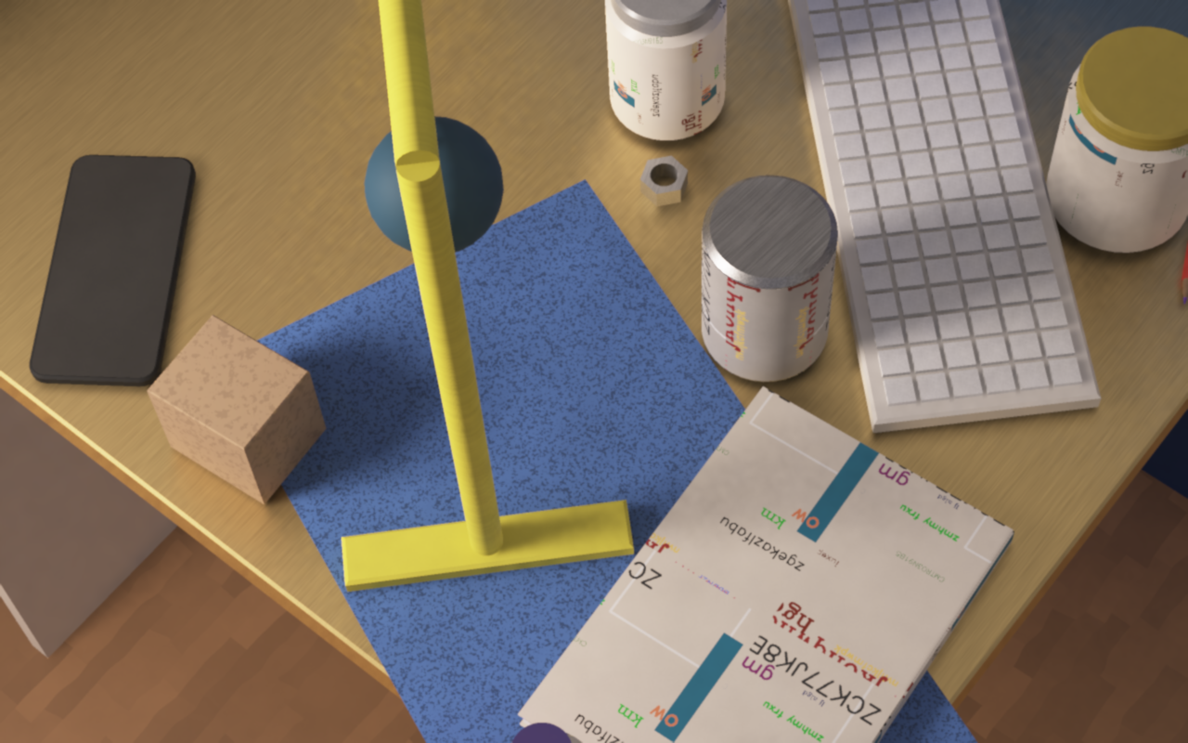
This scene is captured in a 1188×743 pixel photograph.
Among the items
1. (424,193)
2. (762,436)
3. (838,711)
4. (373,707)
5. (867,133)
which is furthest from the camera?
(373,707)

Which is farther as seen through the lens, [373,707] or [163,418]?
[373,707]

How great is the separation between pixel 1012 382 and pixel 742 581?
0.650ft

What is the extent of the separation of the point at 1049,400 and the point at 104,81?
623mm

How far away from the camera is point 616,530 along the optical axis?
1.245 m

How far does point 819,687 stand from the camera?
119.1 cm

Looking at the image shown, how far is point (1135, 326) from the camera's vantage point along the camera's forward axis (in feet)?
4.306

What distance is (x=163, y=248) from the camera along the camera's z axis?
135.5 cm

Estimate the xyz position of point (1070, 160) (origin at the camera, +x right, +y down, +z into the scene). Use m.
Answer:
(0.274, -0.121, 1.292)

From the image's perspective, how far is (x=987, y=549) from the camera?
4.028 feet

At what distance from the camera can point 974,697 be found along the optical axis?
1964 millimetres

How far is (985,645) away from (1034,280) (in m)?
0.227

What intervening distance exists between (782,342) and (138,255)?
39.4 cm

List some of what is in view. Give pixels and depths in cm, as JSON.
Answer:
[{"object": "keyboard", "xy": [940, 214], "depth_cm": 133.6}, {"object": "phone", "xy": [113, 271], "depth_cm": 134.8}]

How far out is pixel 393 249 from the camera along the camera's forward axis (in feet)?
4.458

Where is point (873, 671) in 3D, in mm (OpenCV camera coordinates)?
(149, 159, 1195)

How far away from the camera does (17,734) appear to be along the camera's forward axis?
1980 mm
